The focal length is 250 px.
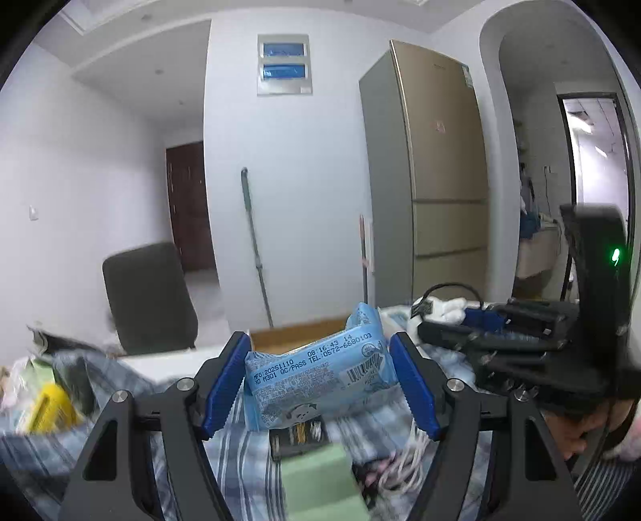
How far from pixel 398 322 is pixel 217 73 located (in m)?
1.602

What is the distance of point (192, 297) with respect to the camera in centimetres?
286.3

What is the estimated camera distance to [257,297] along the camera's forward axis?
144.9 centimetres

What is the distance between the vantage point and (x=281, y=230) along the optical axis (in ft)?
4.541

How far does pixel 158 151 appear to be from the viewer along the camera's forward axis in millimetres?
2908

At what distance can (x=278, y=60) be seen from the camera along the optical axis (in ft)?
3.537

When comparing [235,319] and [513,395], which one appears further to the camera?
[235,319]

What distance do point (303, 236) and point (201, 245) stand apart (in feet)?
9.527

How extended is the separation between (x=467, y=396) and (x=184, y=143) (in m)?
4.387

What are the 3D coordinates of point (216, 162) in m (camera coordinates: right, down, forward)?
(-0.579, -0.603, 1.198)

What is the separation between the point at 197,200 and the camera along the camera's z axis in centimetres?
347.4

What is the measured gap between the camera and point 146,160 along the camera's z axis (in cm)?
252.8

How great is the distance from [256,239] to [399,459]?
130.9 centimetres

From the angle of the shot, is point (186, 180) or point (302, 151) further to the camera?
point (186, 180)

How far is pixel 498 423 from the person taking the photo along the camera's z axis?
57 millimetres

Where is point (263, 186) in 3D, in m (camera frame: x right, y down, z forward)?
(-0.316, -0.466, 1.298)

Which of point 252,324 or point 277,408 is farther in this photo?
point 252,324
